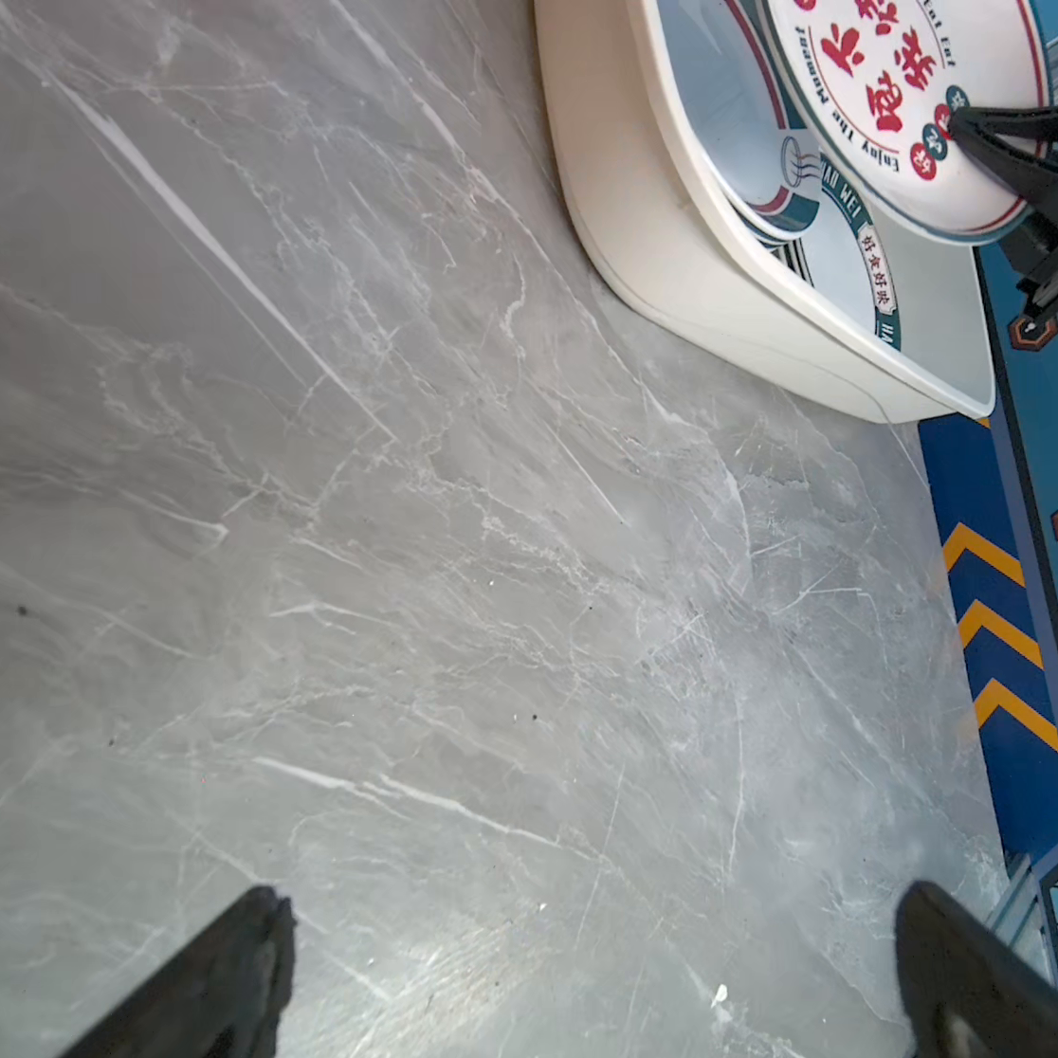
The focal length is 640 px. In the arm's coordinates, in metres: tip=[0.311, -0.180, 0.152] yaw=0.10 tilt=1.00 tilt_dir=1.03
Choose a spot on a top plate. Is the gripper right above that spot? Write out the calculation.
Top plate: at (879, 64)
Where the gripper would land: (266, 841)
Offset right in the image ~ 0.201 m
Offset up in the image ~ 0.331 m
Image right, in the arm's axes = (cos(yaw), sin(yaw)) = (cos(0.10), sin(0.10)) = (0.995, 0.100)
Image up, in the arm's axes = (-sin(yaw), cos(yaw)) = (-0.100, 0.995)
Move = offset right * image right + offset up * image up = 0.201 * (0.995, 0.100) + 0.331 * (-0.100, 0.995) = (0.167, 0.349) m
New position = tip + move = (0.311, -0.180) + (0.167, 0.349) = (0.478, 0.169) m
Distance to move = sqrt(0.167**2 + 0.349**2) = 0.387 m
Lined up (within 0.02 m)? 0.387 >= 0.02, so no
